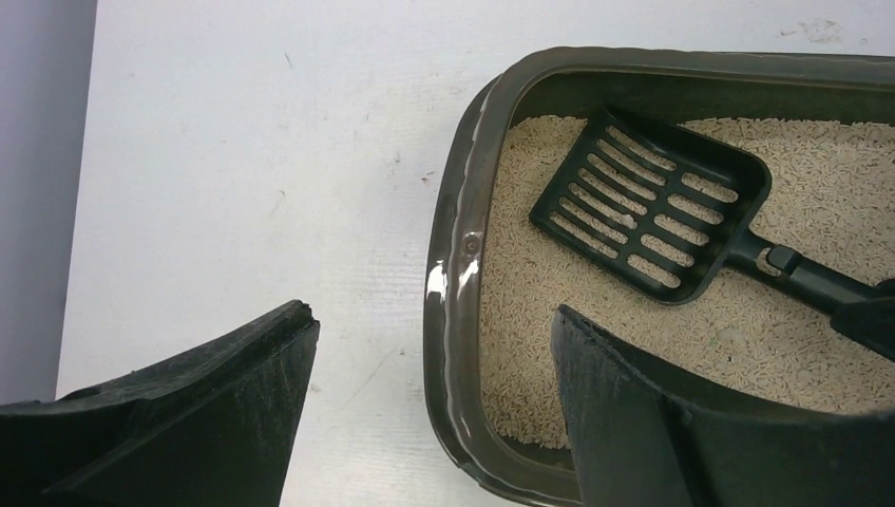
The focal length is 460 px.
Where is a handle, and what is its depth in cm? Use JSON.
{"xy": [810, 282], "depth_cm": 25.9}
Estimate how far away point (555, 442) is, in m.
0.30
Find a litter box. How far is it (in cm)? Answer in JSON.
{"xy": [682, 87], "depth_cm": 25.7}
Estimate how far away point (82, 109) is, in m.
0.41
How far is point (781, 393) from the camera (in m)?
0.28
